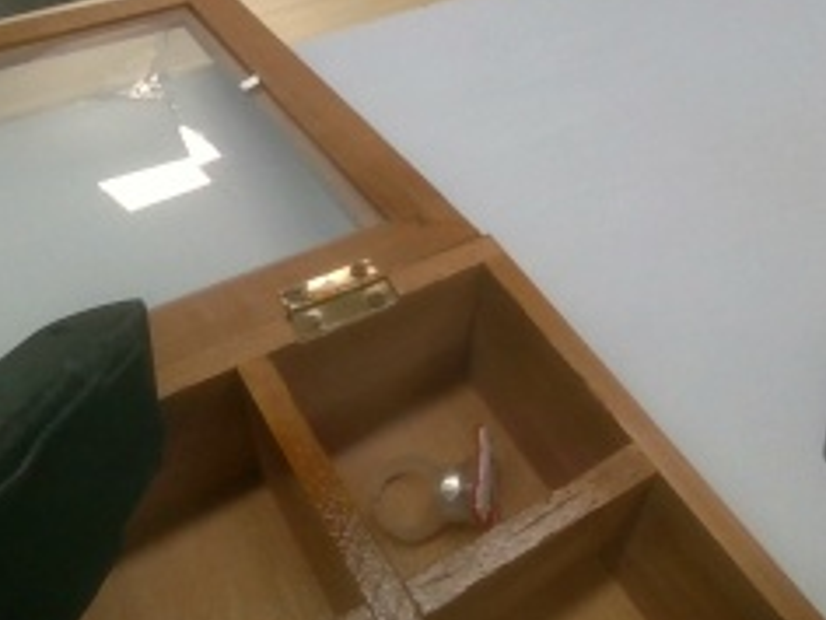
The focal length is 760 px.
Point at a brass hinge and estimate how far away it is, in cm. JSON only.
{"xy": [344, 292], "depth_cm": 17.8}
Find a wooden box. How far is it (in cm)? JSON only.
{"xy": [614, 600], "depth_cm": 18.5}
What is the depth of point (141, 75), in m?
0.279
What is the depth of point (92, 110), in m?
0.274
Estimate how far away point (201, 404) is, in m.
0.163
